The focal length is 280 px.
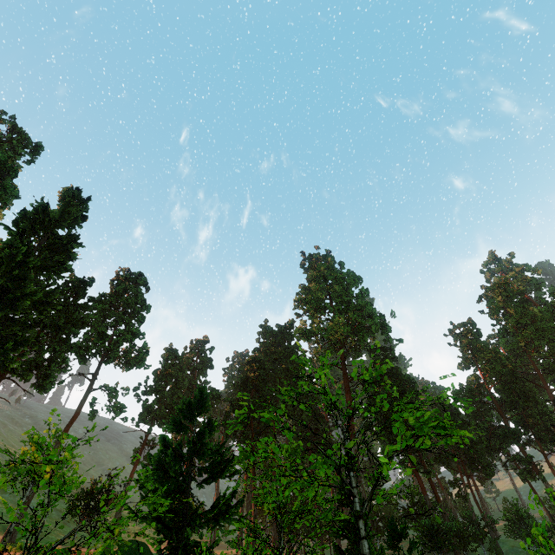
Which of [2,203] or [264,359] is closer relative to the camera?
[2,203]

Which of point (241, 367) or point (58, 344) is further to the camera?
point (241, 367)

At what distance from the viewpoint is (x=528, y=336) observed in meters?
49.1

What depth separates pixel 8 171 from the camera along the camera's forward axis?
1129 inches

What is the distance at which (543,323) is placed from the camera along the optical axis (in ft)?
175

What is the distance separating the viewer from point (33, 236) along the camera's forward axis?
29.6 m

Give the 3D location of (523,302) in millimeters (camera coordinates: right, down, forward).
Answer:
(50028, 5029, 56469)

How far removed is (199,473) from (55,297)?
21509 mm

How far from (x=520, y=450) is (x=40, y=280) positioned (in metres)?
71.5

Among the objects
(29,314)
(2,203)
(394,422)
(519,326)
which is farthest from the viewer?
(519,326)

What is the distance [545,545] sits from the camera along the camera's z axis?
16.2 ft

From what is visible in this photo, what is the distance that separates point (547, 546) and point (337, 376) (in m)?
69.5

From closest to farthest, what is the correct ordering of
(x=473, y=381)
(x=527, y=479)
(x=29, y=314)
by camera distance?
(x=29, y=314) → (x=527, y=479) → (x=473, y=381)

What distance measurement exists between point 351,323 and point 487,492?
71.0m

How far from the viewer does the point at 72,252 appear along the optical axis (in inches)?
1238

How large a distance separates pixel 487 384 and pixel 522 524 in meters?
20.5

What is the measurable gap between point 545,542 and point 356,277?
5515cm

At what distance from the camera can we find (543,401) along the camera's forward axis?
4575 centimetres

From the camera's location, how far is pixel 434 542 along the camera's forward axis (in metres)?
28.2

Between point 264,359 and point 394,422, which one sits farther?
point 264,359

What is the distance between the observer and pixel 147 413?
37.2 m

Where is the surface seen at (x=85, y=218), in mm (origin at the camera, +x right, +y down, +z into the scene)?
(-22453, -6842, 32438)

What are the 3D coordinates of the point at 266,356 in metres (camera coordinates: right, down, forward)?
(-2.18, 15.94, 55.75)
